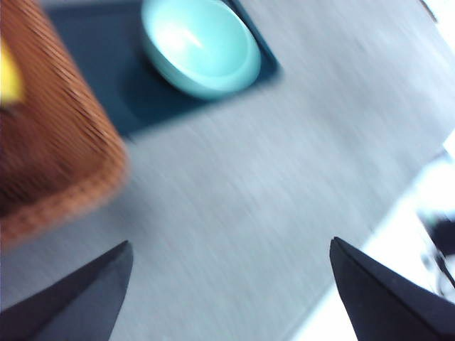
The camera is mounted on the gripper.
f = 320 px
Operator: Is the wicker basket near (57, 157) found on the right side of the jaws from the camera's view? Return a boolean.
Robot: false
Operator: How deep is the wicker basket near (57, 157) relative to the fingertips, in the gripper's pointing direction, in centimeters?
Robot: 15.0
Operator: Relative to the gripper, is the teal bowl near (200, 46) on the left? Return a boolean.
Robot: true
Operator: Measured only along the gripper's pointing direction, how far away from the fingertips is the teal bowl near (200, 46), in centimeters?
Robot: 31.7
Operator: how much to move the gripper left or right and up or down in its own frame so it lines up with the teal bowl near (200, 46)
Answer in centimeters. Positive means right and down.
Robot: -4.0, -7.5
